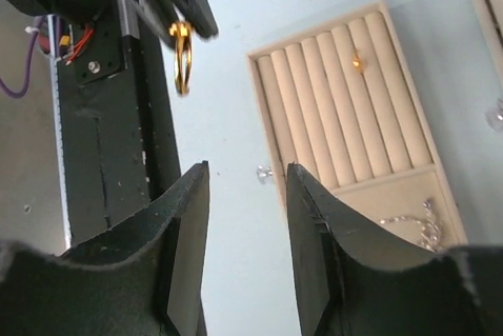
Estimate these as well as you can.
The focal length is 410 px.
### If this photo were flipped upside down, would the crystal knob @ <502, 116> appear above the small knob @ <263, 174>?
No.

### Which side edge of the image, right or left, would the crystal knob @ <502, 116> reach first if pushed sideways along the shortest route out?
Right.

### Project the centers of the small knob @ <263, 174> and the crystal knob @ <502, 116> onto the image's horizontal axis. Which end of the resulting interval, right or left, comes from the crystal knob @ <502, 116>?
Right.

